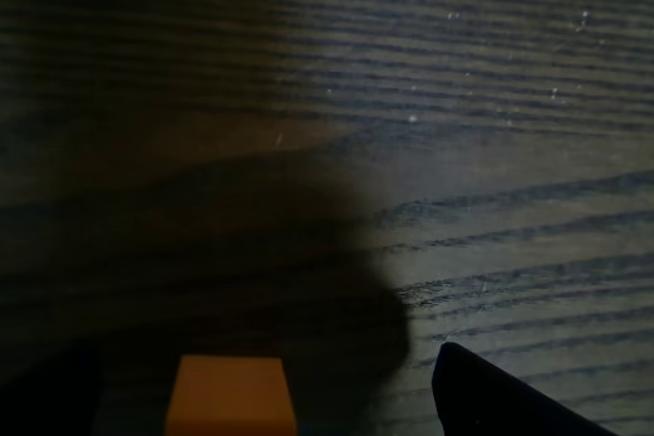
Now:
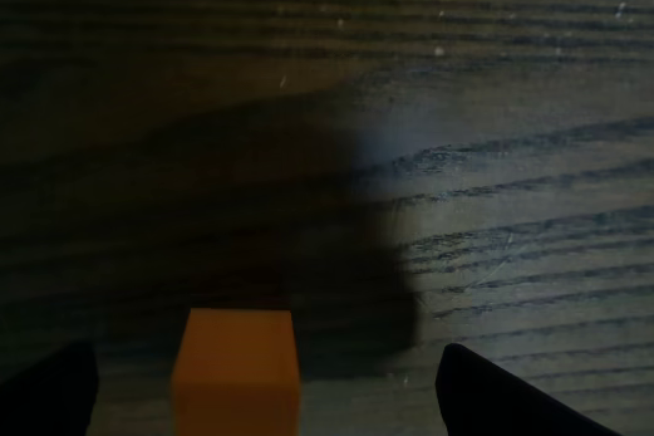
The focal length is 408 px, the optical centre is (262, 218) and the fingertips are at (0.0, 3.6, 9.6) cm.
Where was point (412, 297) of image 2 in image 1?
[398, 344]
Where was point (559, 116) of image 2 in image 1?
[516, 177]
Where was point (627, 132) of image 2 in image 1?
[572, 193]
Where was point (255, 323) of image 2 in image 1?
[250, 365]
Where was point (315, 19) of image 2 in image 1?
[308, 87]
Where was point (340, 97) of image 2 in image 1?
[329, 154]
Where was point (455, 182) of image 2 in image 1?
[432, 233]
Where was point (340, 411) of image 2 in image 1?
out of view
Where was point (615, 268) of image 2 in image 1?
[579, 316]
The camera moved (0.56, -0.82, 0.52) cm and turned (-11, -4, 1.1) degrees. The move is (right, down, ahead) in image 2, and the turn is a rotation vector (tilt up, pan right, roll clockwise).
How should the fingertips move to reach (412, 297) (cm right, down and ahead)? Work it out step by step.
Match in image 1: (398, 344)
Lens distortion: small
Corrected for the turn = (398, 344) rotated by (11, 4, -1.1) degrees = (426, 261)
Parallax in y = 261 - 297 = -36 px
Pixels from centre = 261 - 218 = 43 px
Depth = (focal length * move down - pixels from centre * move ahead) / parallax = (408 * (-0.82) - 43 * 0.52) / (-36) = (-334.56 - 22.36) / (-36) = -356.92 / (-36) = 9.9 cm
Right of the camera = (x - centre x) * depth / focal length = (412 - 262) * 9.9 / 408 = 3.6 cm
Down from the camera = (y - centre y) * depth / focal length = (297 - 218) * 9.9 / 408 = 1.9 cm
Offset = (right, down, depth) - fingertips = (3.6, 1.9, 9.9) - (0.0, 3.6, 9.6) = (3.6, -1.7, 0.3) cm
If I closed now, would that point be between the fingertips? maybe
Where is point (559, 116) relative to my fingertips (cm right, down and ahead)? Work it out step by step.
Match in image 1: (516, 177)
Lens distortion: small
Corrected for the turn = (516, 177) rotated by (11, 4, -1.1) degrees = (568, 85)
Parallax in y = 85 - 116 = -31 px
Pixels from centre = 85 - 218 = -133 px
Depth = (focal length * move down - pixels from centre * move ahead) / parallax = (408 * (-0.82) - (-133) * 0.52) / (-31) = (-334.56 - (-69.16)) / (-31) = -265.4 / (-31) = 8.6 cm
Right of the camera = (x - centre x) * depth / focal length = (559 - 262) * 8.6 / 408 = 6.3 cm
Down from the camera = (y - centre y) * depth / focal length = (116 - 218) * 8.6 / 408 = -2.1 cm
Offset = (right, down, depth) - fingertips = (6.3, -2.1, 8.6) - (0.0, 3.6, 9.6) = (6.3, -5.7, -1.0) cm
If I closed now, would that point be between the fingertips? no
